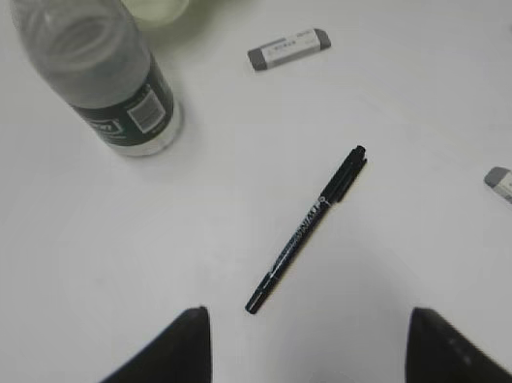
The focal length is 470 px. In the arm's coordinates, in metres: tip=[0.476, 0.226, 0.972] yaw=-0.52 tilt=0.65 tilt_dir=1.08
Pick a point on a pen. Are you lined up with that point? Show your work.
Pen: pixel (332, 193)
Going straight down, the gripper lands at: (308, 354)
Error right in the picture ≈ 0.016 m
Error up in the picture ≈ 0.106 m
Picture right, in the arm's axes = (cos(yaw), sin(yaw)) = (cos(-0.52), sin(-0.52)) = (0.868, -0.497)
Picture up, in the arm's axes = (-sin(yaw), cos(yaw)) = (0.497, 0.868)
Move = error right × picture right + error up × picture up = 0.016 × (0.868, -0.497) + 0.106 × (0.497, 0.868) = (0.067, 0.084) m
Target = tip + move = (0.476, 0.226) + (0.067, 0.084) = (0.543, 0.310) m
Distance to move = √(0.067² + 0.084²) = 0.107 m
Lined up (within 0.02 m)? 0.107 ≥ 0.02, so no
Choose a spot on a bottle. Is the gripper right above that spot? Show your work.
Bottle: pixel (85, 45)
Going straight down, the gripper lands at: (308, 354)
Error right in the picture ≈ -0.112 m
Error up in the picture ≈ 0.149 m
Picture right, in the arm's axes = (cos(yaw), sin(yaw)) = (cos(-0.52), sin(-0.52)) = (0.868, -0.497)
Picture up, in the arm's axes = (-sin(yaw), cos(yaw)) = (0.497, 0.868)
Move = error right × picture right + error up × picture up = -0.112 × (0.868, -0.497) + 0.149 × (0.497, 0.868) = (-0.023, 0.185) m
Target = tip + move = (0.476, 0.226) + (-0.023, 0.185) = (0.453, 0.411) m
Distance to move = √((-0.023)² + 0.185²) = 0.186 m
Lined up (within 0.02 m)? 0.186 ≥ 0.02, so no
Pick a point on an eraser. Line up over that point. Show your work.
Eraser: pixel (283, 50)
Going straight down, the gripper lands at: (308, 354)
Error right in the picture ≈ -0.020 m
Error up in the picture ≈ 0.220 m
Picture right, in the arm's axes = (cos(yaw), sin(yaw)) = (cos(-0.52), sin(-0.52)) = (0.868, -0.497)
Picture up, in the arm's axes = (-sin(yaw), cos(yaw)) = (0.497, 0.868)
Move = error right × picture right + error up × picture up = -0.020 × (0.868, -0.497) + 0.220 × (0.497, 0.868) = (0.092, 0.201) m
Target = tip + move = (0.476, 0.226) + (0.092, 0.201) = (0.568, 0.427) m
Distance to move = √(0.092² + 0.201²) = 0.221 m
Lined up to begin with (within 0.02 m)? 0.221 ≥ 0.02, so no
